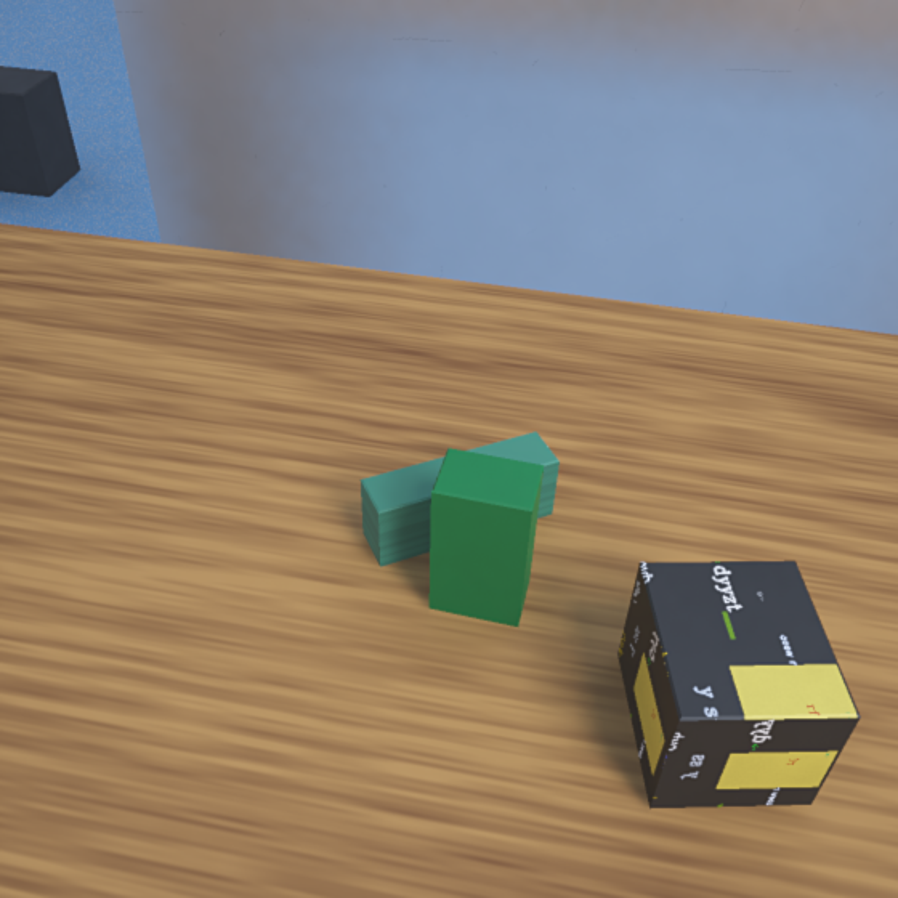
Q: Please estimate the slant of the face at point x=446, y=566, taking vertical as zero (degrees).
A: 0 degrees
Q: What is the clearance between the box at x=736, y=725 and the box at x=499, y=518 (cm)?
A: 4.0 cm
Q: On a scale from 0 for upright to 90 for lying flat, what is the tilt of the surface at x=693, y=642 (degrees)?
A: 90 degrees
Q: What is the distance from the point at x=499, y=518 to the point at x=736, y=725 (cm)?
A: 10.5 cm
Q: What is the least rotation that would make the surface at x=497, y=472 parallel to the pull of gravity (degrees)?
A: 90 degrees
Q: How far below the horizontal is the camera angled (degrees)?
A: 41 degrees
